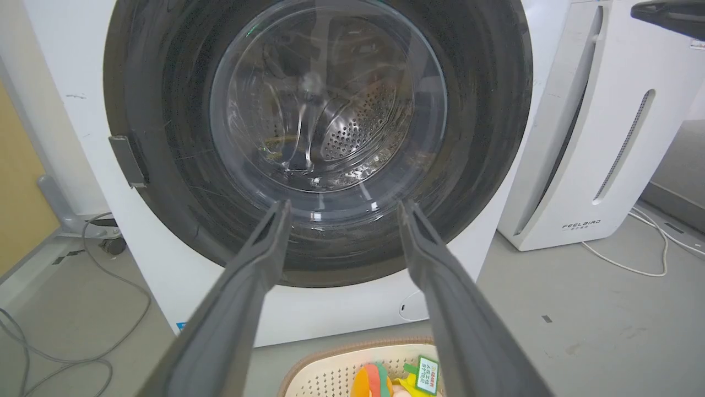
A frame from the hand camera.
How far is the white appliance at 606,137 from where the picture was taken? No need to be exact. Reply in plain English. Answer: Maybe 0.63 m.
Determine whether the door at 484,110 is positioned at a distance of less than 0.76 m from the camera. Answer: yes
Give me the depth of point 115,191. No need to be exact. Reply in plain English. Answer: 0.34 m or so.
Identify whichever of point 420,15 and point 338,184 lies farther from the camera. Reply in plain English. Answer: Point 338,184 is the more distant one.
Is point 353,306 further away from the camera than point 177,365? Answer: yes
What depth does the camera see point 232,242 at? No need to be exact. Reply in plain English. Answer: It's roughly 0.38 m from the lens.
